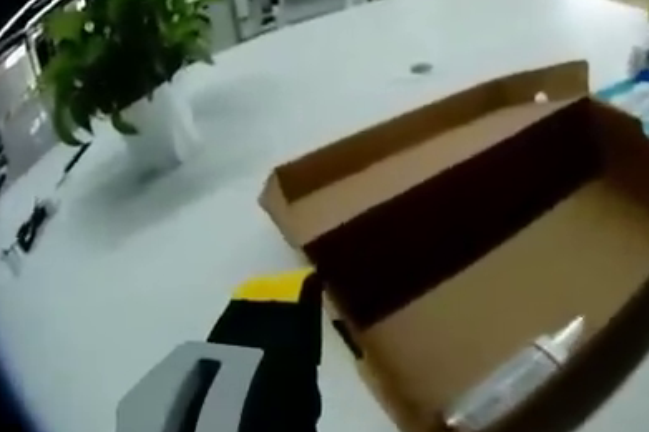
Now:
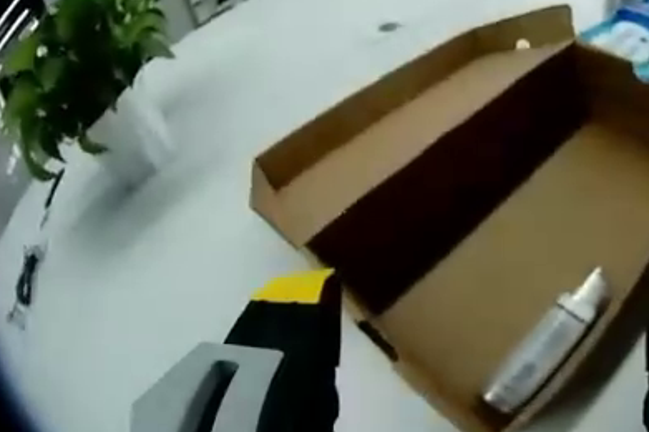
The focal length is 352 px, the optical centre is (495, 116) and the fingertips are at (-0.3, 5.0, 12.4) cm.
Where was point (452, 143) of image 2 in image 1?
[457, 177]
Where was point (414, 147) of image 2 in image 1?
[422, 175]
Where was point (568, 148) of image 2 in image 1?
[572, 199]
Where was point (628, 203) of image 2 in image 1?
[618, 256]
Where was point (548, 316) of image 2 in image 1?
[524, 354]
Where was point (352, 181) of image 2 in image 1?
[360, 199]
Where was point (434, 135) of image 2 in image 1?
[439, 167]
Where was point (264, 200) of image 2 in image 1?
[275, 203]
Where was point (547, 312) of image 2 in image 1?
[524, 350]
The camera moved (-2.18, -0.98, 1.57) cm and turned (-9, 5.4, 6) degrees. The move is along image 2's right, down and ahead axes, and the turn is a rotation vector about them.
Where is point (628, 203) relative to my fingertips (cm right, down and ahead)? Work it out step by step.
In image 1: (618, 256)
Lens distortion: too large to triangulate
Estimated depth: about 29.3 cm
Right of the camera: about 11.9 cm
Down from the camera: about 7.8 cm
From the fingertips = (right, down, depth) - fingertips = (11.9, 7.8, 29.3) - (-0.3, 5.0, 12.4) = (12.2, 2.8, 16.9) cm
Would closing now pinch that exact spot? no
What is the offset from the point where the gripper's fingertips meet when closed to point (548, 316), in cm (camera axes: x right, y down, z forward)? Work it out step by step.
In image 1: (524, 354)
Lens distortion: large, but it has little effect on this depth
With the camera's turn undone = (524, 354) rotated by (9, -5.4, -6) degrees = (509, 277)
Disparity in x = 509 - 548 = -39 px
Pixels from centre = 509 - 495 = 14 px
Depth = (focal length * move right - pixels from centre * move ahead) / disparity = (352 * (-2.18) - 14 * 1.57) / (-39) = (-767.36 - 21.98) / (-39) = -789.34 / (-39) = 20.2 cm
Right of the camera: about 3.5 cm
Down from the camera: about 13.1 cm
From the fingertips = (right, down, depth) - fingertips = (3.5, 13.1, 20.2) - (-0.3, 5.0, 12.4) = (3.8, 8.1, 7.8) cm
Would closing now pinch that exact spot? no
